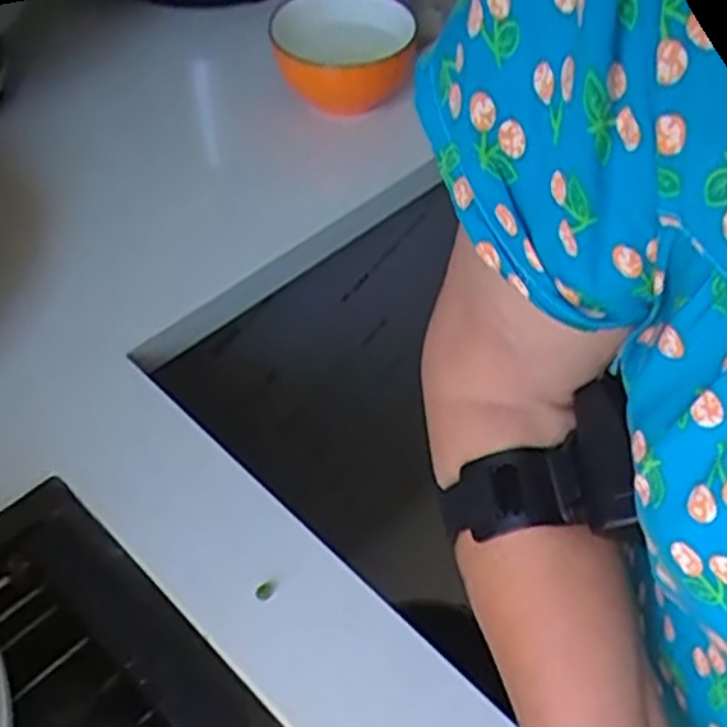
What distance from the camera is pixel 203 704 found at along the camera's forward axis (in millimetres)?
477

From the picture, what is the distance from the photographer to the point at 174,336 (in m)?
0.669

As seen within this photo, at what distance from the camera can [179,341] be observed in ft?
2.215

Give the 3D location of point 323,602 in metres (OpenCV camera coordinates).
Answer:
(-0.025, 0.147, 0.526)

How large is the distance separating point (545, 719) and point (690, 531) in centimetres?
13.3

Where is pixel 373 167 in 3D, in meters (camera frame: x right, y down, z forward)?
(0.009, -0.180, 0.794)

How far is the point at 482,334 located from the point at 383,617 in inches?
9.07

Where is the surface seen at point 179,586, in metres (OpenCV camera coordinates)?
(-0.112, 0.135, 0.521)

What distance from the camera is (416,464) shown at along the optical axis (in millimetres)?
1195

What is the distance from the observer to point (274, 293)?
75.7 cm

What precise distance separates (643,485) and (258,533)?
31.5 centimetres

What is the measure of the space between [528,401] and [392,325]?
594 mm

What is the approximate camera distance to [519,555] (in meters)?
0.362

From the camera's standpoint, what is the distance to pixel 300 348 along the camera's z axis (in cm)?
86.5

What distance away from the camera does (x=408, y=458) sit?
3.851 ft

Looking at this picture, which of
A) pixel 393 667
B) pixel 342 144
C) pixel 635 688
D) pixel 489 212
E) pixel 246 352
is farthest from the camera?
pixel 342 144

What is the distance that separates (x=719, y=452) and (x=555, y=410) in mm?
130

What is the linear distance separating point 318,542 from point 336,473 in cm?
54.6

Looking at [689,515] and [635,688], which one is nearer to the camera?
[689,515]

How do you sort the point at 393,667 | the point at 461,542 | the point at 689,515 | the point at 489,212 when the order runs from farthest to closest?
the point at 393,667, the point at 461,542, the point at 489,212, the point at 689,515

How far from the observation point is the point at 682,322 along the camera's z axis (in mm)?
263

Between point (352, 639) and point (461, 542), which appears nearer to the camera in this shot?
point (461, 542)

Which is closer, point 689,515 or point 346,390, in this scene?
point 689,515
